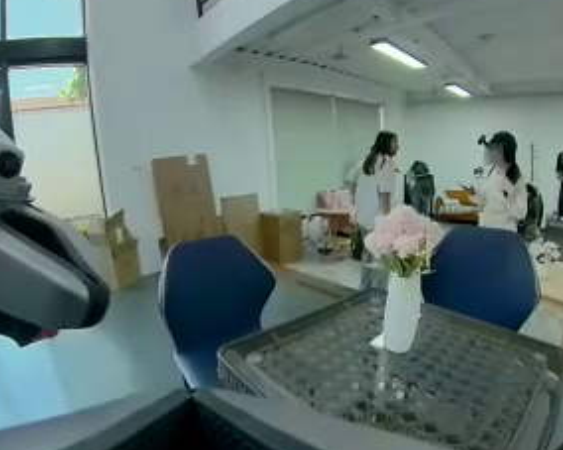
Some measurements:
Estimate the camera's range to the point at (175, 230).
3.17 m
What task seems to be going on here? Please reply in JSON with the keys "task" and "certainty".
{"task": "unclear; the camera faces a table with a vase of flowers, and nothing is visibly being grasped", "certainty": "low"}
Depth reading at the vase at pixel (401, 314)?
0.63 m
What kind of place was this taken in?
A bright, high-ceilinged indoor room
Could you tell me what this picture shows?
It shows a bright indoor space with blue chairs around a dark patterned table holding a bouquet in a vase, while two people stand near cardboard boxes and other items in the background.
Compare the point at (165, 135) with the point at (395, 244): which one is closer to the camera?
The point at (395, 244)
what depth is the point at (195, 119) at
3.46 m
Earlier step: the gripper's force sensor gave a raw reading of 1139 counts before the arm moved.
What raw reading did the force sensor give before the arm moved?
1139 counts
